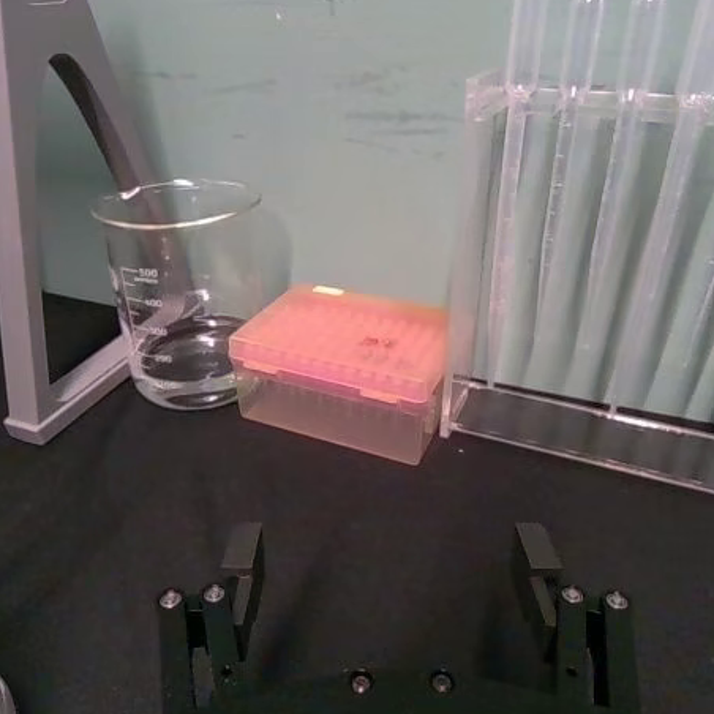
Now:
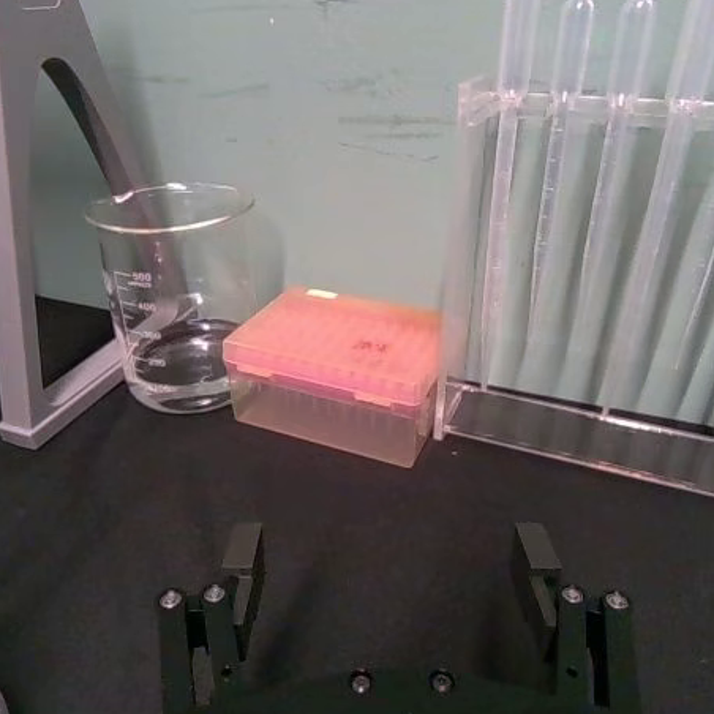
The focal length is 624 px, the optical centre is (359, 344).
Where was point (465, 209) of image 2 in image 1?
[472, 205]
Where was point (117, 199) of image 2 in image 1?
[124, 195]
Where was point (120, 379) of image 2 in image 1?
[127, 376]
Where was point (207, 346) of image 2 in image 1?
[213, 343]
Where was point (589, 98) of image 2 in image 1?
[599, 93]
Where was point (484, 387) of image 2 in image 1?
[490, 385]
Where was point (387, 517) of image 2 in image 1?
[393, 514]
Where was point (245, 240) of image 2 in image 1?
[252, 237]
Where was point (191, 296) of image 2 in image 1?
[198, 292]
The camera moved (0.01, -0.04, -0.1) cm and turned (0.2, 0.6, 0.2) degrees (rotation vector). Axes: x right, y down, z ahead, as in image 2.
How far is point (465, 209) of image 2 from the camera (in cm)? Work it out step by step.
In image 1: (472, 205)
Lens distortion: small
Without the rotation = (472, 205) rotated by (-0.2, -0.6, -0.2) degrees = (465, 207)
Parallax in y = 207 - 209 = -2 px, too small to triangulate
Depth ~ 32.5 cm
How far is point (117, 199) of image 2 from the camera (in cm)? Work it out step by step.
In image 1: (124, 195)
Lens distortion: small
Without the rotation = (124, 195) rotated by (-0.2, -0.6, -0.2) degrees = (116, 198)
Parallax in x = 116 - 117 = -1 px, too small to triangulate
Depth ~ 37.3 cm
